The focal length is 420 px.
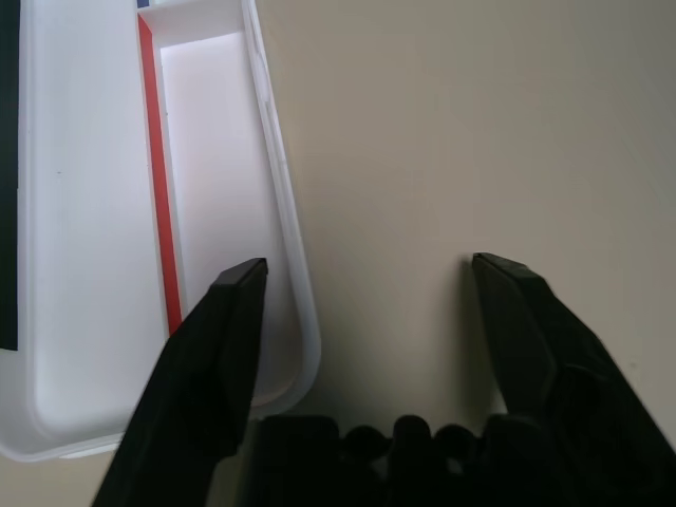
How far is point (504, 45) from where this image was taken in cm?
15.1

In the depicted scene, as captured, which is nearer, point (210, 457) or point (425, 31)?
point (210, 457)

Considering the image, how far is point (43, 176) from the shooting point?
0.138 meters

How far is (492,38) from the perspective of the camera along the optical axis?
15.2 centimetres

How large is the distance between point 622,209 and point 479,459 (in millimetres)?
109

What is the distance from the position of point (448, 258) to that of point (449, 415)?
46 millimetres

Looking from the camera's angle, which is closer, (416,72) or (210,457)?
(210,457)

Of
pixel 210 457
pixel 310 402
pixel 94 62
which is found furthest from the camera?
pixel 94 62

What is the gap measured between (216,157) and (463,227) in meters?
0.085

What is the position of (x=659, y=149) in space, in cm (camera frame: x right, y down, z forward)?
(10.8, -3.6, 13.9)

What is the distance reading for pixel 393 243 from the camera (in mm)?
128

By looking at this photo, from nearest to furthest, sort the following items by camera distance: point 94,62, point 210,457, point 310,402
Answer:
point 210,457
point 310,402
point 94,62

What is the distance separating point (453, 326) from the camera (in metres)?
0.124

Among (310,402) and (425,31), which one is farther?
(425,31)

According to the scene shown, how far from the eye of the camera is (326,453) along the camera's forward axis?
64 millimetres

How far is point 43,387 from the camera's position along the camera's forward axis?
121 mm

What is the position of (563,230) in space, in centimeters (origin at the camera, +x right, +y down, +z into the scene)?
(7.1, -0.8, 13.0)

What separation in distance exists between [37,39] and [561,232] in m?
0.194

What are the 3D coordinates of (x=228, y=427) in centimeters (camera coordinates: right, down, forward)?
(-2.3, 3.6, 8.6)

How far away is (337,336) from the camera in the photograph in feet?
0.405

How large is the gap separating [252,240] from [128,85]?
7.3 centimetres

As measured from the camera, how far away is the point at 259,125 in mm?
143

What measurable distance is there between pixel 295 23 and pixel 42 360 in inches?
5.47
